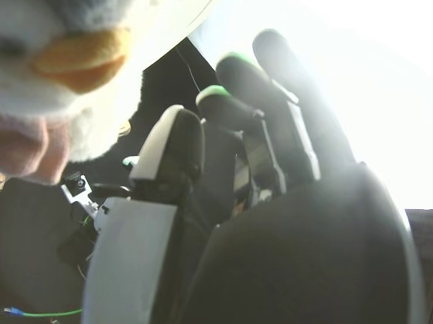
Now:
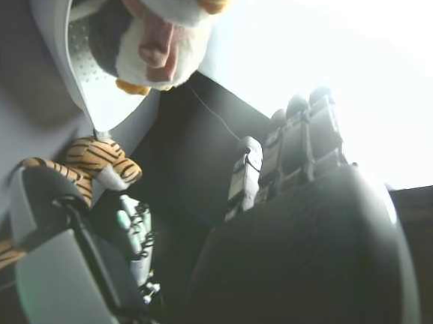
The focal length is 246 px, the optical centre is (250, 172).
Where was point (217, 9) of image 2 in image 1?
moved
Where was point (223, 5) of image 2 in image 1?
moved
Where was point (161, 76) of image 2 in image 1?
moved
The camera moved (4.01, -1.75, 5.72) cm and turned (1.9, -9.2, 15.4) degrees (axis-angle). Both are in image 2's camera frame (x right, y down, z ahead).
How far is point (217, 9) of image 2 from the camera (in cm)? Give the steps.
Match in image 1: it moved, so can't triangulate
Depth by eye ≈ 16.2 cm
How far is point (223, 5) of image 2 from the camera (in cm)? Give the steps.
Match in image 1: it moved, so can't triangulate
Depth by eye ≈ 16.1 cm
